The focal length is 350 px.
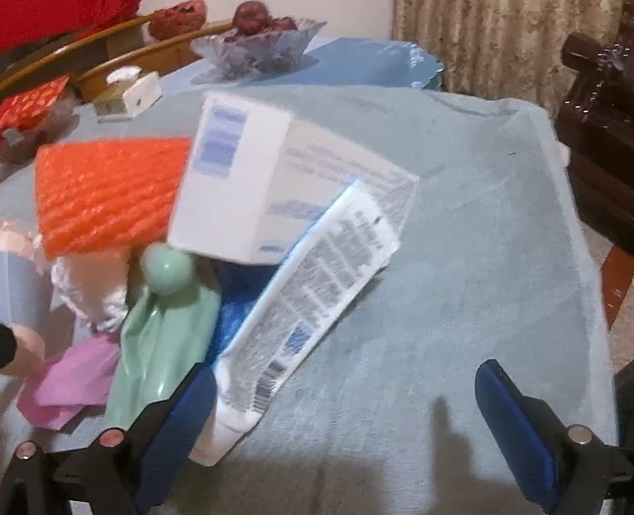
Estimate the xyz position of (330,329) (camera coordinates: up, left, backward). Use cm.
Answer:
(-3.6, -0.7, -17.5)

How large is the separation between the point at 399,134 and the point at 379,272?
18.2 centimetres

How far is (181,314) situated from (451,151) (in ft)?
0.882

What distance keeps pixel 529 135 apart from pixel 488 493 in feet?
0.954

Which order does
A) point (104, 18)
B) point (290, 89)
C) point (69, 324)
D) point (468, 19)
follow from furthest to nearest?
point (468, 19)
point (104, 18)
point (290, 89)
point (69, 324)

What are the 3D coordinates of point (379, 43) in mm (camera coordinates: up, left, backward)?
(574, -154, -794)

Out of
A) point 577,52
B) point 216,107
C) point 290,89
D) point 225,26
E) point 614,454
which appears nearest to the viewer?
point 614,454

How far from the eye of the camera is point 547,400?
4.66 inches

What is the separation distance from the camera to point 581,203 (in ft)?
3.301

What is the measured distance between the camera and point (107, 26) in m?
0.863

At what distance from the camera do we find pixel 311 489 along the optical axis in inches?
4.62

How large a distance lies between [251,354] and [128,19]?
142.5 centimetres

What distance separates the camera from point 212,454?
0.118 metres

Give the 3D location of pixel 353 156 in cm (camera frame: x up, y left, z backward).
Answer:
(4.3, -1.5, -14.3)

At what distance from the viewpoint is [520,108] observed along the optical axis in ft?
1.012

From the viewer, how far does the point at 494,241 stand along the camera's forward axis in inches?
8.05

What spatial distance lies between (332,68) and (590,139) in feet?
2.894

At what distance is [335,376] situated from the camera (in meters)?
0.155

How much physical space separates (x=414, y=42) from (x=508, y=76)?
2.401 feet

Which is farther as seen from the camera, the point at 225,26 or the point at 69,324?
the point at 225,26

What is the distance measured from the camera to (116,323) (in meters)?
0.132

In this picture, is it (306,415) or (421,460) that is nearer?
(421,460)
